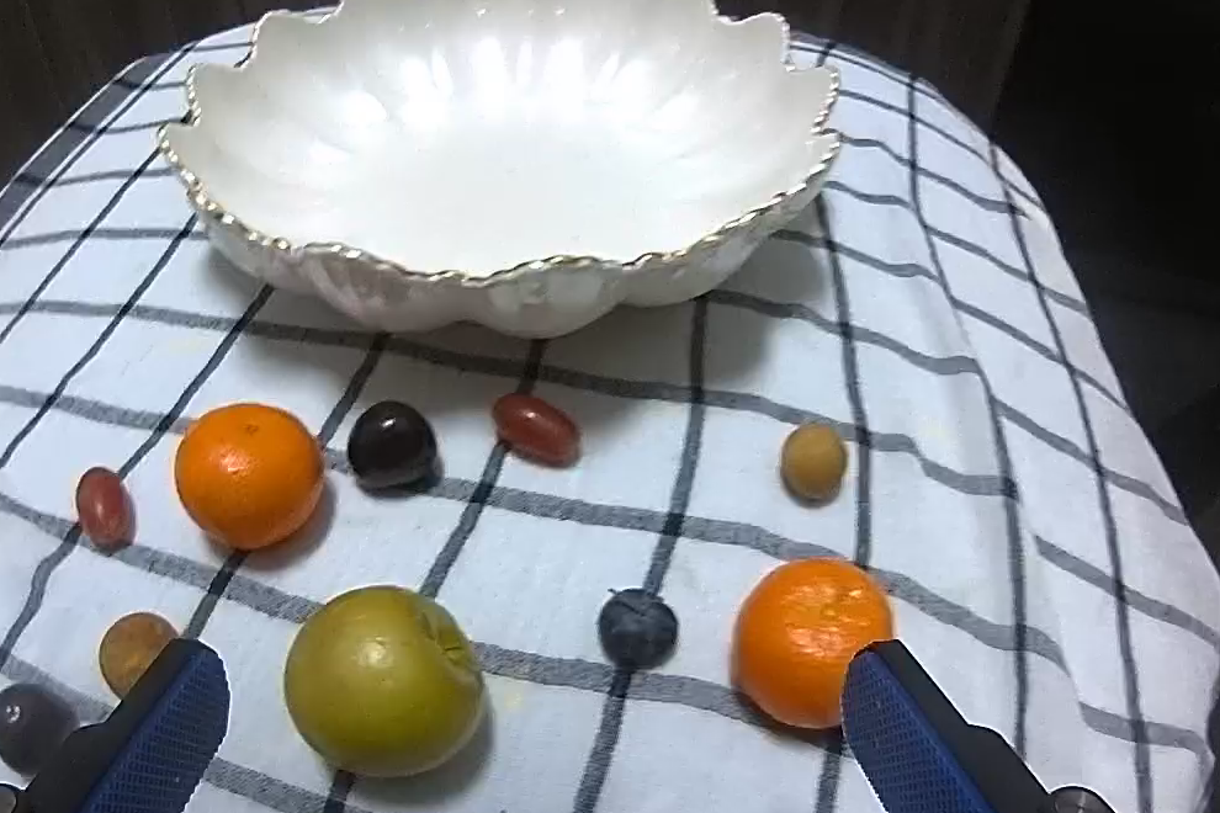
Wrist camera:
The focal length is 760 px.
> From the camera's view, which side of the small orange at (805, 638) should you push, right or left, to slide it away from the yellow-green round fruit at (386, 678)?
left
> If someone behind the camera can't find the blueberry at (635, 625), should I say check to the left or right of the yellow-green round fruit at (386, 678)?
right
